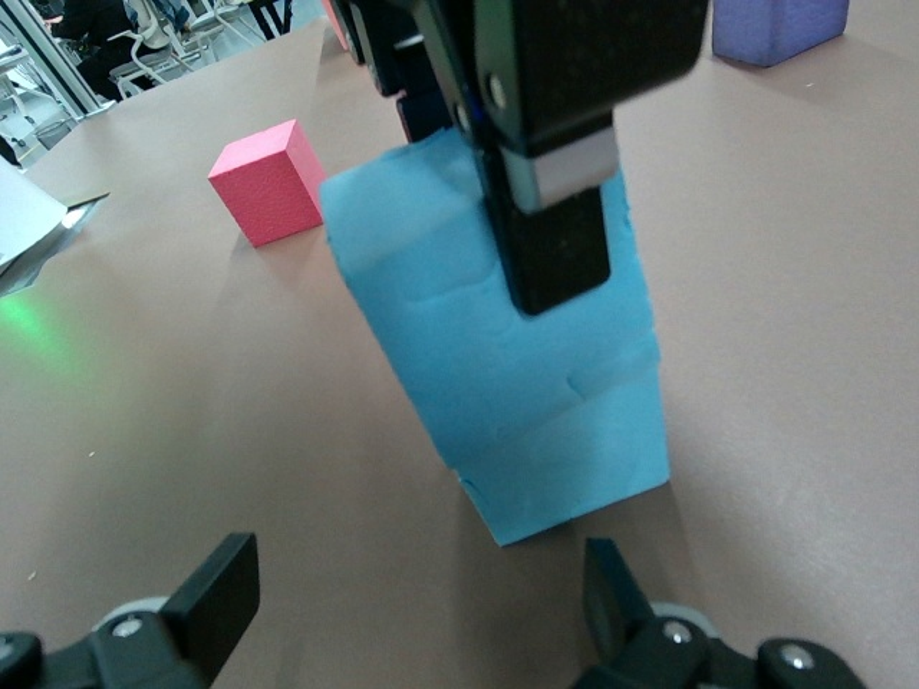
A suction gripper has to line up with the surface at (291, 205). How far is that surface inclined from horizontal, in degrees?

89°

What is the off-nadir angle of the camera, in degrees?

49°

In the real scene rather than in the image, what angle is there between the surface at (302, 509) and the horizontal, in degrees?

0°

